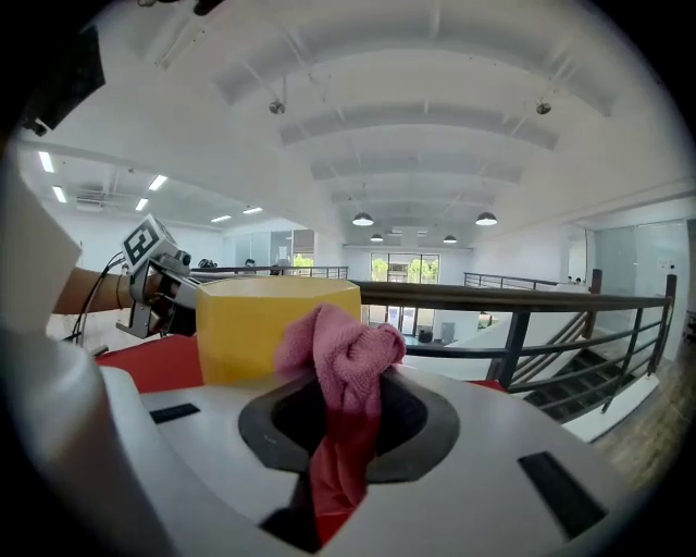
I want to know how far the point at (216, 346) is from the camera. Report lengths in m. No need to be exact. 0.06 metres
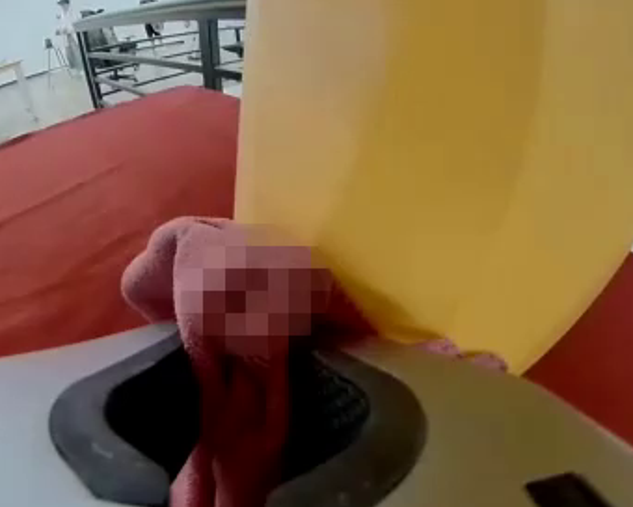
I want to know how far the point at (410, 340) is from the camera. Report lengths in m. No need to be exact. 0.09 metres
